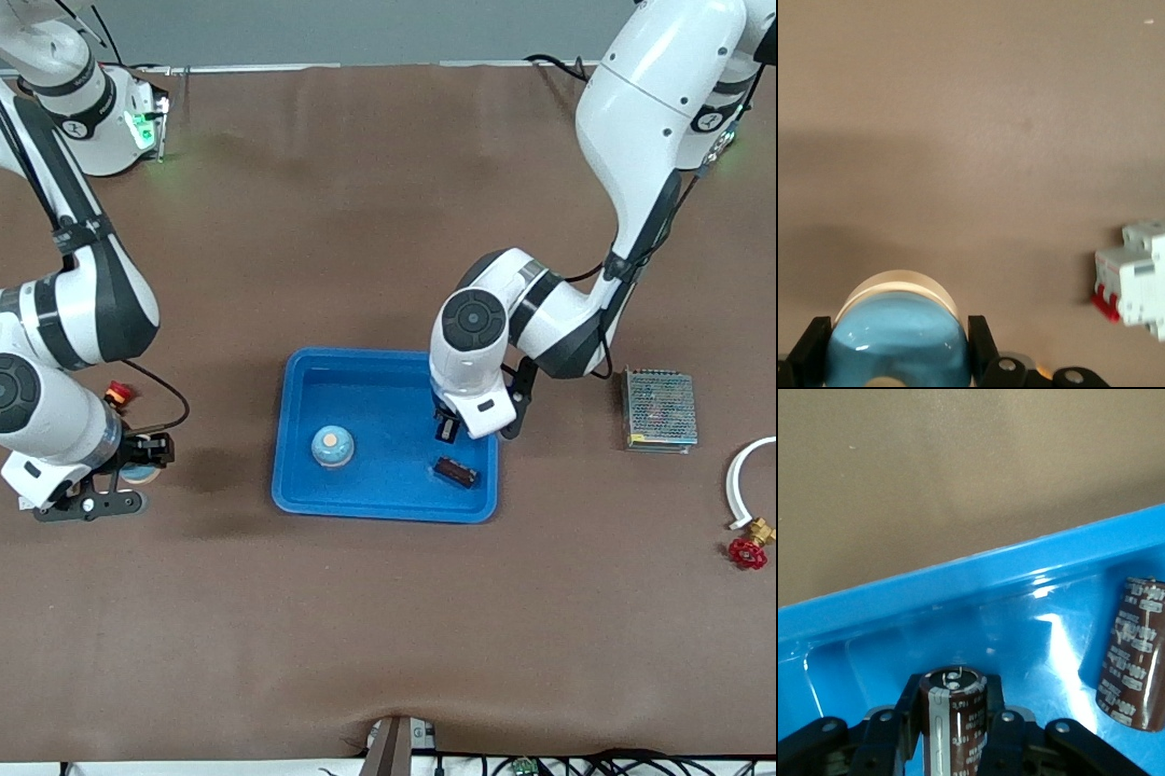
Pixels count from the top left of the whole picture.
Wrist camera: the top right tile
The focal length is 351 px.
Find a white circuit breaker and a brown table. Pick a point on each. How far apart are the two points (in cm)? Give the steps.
White circuit breaker: at (1157, 279), depth ~ 23.7 cm
Brown table: at (920, 102), depth ~ 24.7 cm
Gap across the image ~ 20.4 cm
Depth gap = 24.7 - 23.7 = 1.0 cm
Distance = sqrt(gap across the image**2 + depth gap**2) = sqrt(20.4**2 + 1.0**2) = 20.4 cm
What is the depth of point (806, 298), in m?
0.272
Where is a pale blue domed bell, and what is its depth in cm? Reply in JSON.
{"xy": [898, 354], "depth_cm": 12.1}
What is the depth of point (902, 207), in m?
0.260
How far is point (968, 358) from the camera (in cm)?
13.5
